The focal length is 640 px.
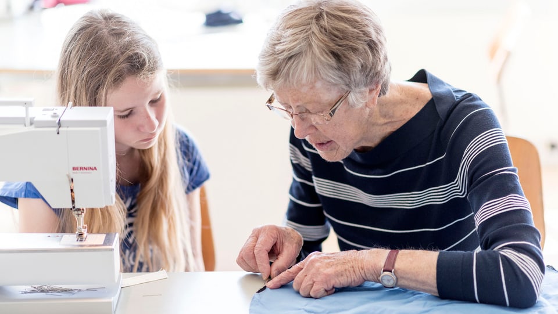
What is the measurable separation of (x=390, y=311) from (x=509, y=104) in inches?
132

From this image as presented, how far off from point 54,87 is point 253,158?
1502 mm

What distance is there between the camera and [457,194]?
1.55m

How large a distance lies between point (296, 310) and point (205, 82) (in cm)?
204

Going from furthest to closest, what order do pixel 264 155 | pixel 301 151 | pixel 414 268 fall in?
pixel 264 155, pixel 301 151, pixel 414 268

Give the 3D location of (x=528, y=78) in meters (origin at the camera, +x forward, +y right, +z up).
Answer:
(4.23, 1.65, 0.52)

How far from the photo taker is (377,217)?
5.58 feet

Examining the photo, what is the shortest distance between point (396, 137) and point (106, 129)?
2.34 feet

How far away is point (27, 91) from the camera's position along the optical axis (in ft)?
10.4

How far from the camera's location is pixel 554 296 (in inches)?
49.9

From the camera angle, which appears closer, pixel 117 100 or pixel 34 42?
pixel 117 100

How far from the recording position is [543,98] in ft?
14.0

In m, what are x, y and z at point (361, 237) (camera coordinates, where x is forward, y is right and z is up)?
(1.75, 0.23, -0.22)

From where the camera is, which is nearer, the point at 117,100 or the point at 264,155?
the point at 117,100

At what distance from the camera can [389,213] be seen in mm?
1676

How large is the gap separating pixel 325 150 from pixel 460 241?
0.43 meters

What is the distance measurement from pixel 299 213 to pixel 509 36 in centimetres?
235

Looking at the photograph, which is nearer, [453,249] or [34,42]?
[453,249]

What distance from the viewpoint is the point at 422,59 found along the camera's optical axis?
3949mm

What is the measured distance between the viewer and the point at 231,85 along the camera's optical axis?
124 inches

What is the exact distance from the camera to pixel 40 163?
48.0 inches

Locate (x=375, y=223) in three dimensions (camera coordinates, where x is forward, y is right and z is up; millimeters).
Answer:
(1711, 258, -179)

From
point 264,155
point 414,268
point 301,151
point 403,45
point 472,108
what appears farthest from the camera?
point 403,45
